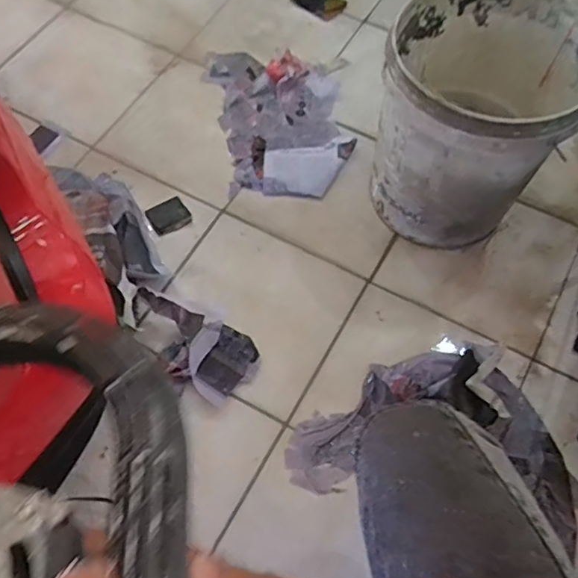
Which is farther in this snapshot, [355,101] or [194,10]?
[194,10]

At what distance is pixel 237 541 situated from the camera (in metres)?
0.79

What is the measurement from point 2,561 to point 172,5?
1.40m

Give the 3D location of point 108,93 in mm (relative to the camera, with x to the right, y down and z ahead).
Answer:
(-362, -387, 1189)

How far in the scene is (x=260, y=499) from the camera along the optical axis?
2.682 feet

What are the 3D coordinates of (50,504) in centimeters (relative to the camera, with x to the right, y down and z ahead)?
(-10.1, 9.1, 23.2)

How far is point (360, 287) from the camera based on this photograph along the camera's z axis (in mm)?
1019

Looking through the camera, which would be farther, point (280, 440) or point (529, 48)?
point (529, 48)

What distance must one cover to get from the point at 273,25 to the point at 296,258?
60.3 centimetres

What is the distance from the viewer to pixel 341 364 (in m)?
0.94

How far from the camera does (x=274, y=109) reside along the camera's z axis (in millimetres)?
1212

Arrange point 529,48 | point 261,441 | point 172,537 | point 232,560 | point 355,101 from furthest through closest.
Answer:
point 355,101 > point 529,48 > point 261,441 > point 232,560 > point 172,537

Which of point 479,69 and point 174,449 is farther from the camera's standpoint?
point 479,69

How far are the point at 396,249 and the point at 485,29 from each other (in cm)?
37.5

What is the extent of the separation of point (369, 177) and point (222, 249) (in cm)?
31.0

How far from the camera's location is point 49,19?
128.9 centimetres

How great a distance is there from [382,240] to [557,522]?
1.775 ft

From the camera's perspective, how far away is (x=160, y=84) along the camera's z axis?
3.954 ft

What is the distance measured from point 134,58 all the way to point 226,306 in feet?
2.06

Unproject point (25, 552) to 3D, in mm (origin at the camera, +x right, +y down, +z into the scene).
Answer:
(-103, 102, 213)

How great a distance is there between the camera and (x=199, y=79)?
1229 mm

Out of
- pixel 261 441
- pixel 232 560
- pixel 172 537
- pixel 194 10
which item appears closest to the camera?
pixel 172 537

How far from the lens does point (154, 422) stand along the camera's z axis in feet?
0.72
